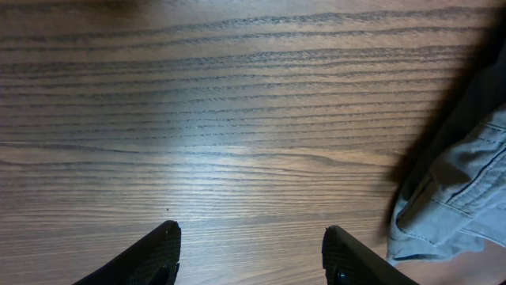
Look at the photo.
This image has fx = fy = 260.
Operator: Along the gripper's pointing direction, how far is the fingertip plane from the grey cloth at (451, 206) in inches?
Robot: Approx. 3.2 inches.
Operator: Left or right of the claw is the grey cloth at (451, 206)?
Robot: Right.
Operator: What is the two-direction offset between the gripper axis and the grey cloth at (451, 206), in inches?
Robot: Right by 5.9 inches; down by 2.2 inches.
